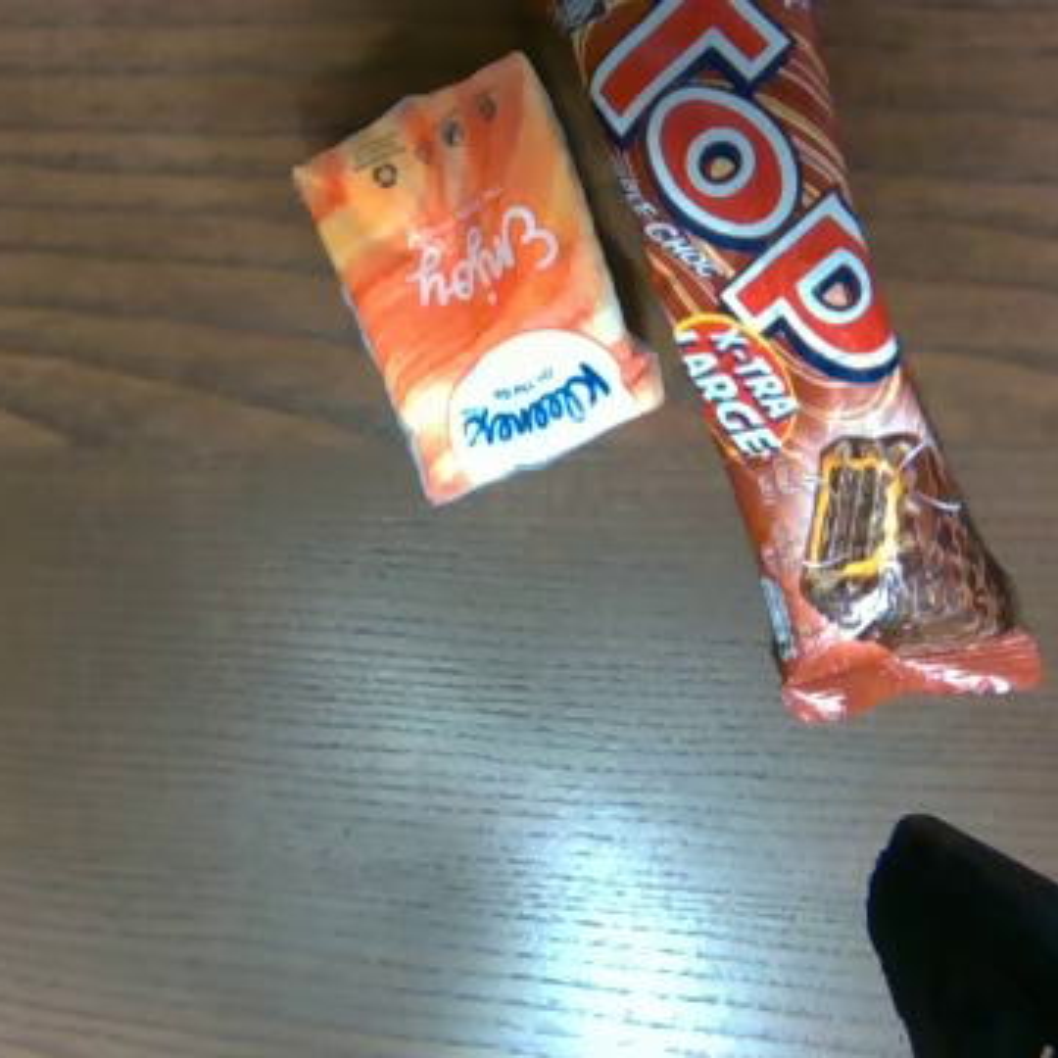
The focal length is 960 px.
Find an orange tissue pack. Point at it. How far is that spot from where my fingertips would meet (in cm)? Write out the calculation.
Where the fingertips would meet: pixel (401, 868), depth ≈ 9.5 cm
Orange tissue pack: pixel (448, 207), depth ≈ 18.4 cm
Forward = object depth - fingertip depth = 18.4 - 9.5 = 8.9 cm
Right of the fingertips ≈ 0.8 cm
Down from the fingertips ≈ -9.6 cm
Distance = sqrt(forward^2 + right^2 + down^2) = sqrt(8.9^2 + 0.8^2 + (-9.6)^2) = 13.1 cm
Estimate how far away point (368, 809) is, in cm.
24.1
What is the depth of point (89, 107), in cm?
21.6
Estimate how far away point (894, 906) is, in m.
0.09
